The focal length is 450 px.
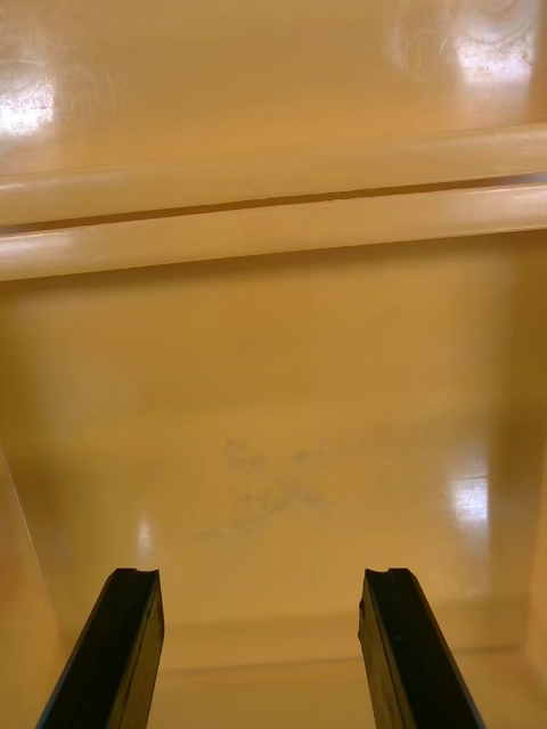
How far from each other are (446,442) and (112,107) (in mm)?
233

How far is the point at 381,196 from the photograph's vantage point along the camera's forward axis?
146 millimetres

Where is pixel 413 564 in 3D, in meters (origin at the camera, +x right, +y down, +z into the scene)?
(0.091, 0.122, 0.273)

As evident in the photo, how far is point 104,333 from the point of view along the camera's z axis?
22.3cm

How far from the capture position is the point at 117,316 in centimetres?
22.1

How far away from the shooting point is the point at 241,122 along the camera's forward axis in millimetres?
196

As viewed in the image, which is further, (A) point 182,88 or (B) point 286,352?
(B) point 286,352

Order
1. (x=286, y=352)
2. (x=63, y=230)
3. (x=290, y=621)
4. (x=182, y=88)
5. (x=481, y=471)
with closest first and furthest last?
(x=63, y=230), (x=182, y=88), (x=286, y=352), (x=481, y=471), (x=290, y=621)

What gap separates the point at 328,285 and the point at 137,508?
16.3 cm

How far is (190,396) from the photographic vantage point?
23.5 centimetres

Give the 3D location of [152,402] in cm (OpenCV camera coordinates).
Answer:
(-5.8, 2.0, 23.6)

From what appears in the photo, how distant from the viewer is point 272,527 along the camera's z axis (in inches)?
10.29

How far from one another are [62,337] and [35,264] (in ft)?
0.260

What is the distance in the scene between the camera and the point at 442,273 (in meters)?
0.219

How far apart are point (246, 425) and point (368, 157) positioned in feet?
0.478

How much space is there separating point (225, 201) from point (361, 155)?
0.046 metres

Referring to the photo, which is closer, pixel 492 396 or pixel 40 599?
pixel 492 396

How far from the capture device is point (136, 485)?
0.823ft

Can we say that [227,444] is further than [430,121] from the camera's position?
Yes

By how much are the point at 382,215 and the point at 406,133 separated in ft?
0.257

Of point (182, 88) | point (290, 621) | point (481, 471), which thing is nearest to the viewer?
point (182, 88)

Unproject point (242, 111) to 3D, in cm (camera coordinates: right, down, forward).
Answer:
(-0.9, -11.0, 19.4)

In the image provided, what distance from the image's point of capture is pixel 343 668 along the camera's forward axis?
288 mm
